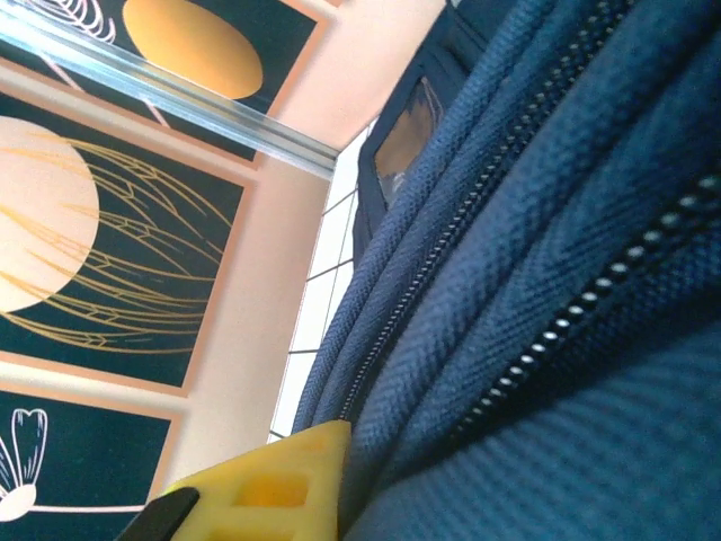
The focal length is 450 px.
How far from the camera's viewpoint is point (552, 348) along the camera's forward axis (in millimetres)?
66

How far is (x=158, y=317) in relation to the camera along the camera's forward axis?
23.49 inches

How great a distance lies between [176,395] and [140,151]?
0.342m

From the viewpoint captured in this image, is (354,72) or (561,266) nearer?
(561,266)

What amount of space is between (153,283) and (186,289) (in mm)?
43

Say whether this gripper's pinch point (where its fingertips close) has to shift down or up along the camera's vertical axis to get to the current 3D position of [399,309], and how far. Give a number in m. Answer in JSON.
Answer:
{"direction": "up", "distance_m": 0.027}

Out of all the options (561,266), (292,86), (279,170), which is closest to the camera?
(561,266)

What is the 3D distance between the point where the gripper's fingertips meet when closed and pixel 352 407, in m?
0.008

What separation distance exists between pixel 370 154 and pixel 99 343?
437 millimetres

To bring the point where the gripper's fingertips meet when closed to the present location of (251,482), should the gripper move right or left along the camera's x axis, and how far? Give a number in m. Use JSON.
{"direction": "left", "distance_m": 0.019}

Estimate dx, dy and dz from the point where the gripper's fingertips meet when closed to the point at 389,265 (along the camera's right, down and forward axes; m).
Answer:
(0.004, -0.037, 0.003)

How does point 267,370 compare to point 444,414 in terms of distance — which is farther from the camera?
point 267,370

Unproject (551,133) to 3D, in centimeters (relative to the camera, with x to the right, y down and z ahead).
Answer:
(2.7, -2.0, 6.3)

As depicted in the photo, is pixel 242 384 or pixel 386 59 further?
pixel 242 384

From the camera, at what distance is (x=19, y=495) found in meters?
0.499

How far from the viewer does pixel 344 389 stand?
9.9 cm

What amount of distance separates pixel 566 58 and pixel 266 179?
65.9 centimetres

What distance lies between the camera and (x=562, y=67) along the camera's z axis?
7.7 cm

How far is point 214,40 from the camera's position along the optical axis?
549mm

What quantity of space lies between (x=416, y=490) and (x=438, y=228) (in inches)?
1.92

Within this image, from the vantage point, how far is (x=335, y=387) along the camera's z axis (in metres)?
0.100

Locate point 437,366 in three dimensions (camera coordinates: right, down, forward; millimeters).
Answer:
(12, 15, 71)

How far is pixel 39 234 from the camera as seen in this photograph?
55.5cm

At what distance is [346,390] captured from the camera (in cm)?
9.9

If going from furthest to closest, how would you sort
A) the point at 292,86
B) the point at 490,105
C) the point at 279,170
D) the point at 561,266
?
the point at 279,170 > the point at 292,86 > the point at 490,105 > the point at 561,266

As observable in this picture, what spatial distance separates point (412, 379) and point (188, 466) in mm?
599

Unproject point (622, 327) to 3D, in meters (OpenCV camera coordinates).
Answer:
(0.038, 0.008, 0.064)
